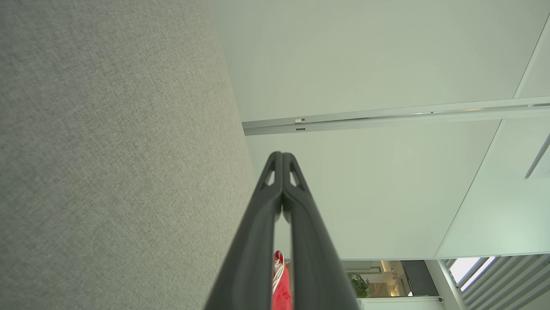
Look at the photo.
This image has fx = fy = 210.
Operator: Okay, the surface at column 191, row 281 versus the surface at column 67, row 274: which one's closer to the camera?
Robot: the surface at column 67, row 274
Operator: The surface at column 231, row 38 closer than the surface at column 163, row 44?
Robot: nope
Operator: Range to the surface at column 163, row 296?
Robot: roughly 18.6 cm
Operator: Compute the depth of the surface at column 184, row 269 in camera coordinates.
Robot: roughly 21.4 cm
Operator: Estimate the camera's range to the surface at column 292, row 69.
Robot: roughly 68.4 cm
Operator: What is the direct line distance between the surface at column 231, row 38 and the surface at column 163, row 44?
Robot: roughly 50.8 cm
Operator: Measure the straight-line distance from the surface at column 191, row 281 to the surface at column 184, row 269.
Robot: roughly 2.2 cm
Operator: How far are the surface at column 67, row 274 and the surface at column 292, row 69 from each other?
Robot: roughly 68.2 cm
